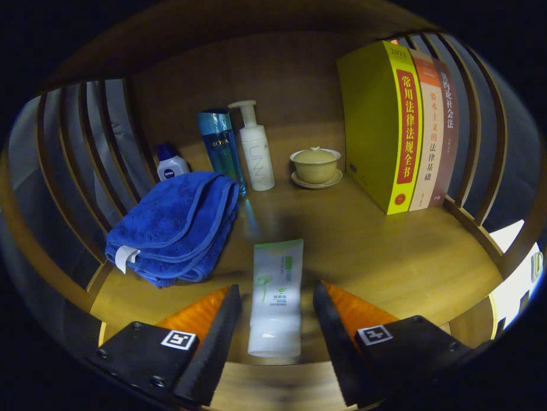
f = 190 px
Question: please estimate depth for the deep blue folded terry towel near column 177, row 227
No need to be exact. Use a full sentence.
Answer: The camera is separated from the deep blue folded terry towel near column 177, row 227 by 19 cm.

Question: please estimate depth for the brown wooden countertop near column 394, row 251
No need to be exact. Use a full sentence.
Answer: The camera is separated from the brown wooden countertop near column 394, row 251 by 18 cm.

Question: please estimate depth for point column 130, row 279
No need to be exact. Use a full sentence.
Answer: The camera is separated from point column 130, row 279 by 20 cm.

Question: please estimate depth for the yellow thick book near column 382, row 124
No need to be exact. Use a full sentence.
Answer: The camera is separated from the yellow thick book near column 382, row 124 by 20 cm.

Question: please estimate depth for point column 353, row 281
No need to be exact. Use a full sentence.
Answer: The camera is separated from point column 353, row 281 by 16 cm.

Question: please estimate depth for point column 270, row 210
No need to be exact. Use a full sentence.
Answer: The camera is separated from point column 270, row 210 by 30 cm.

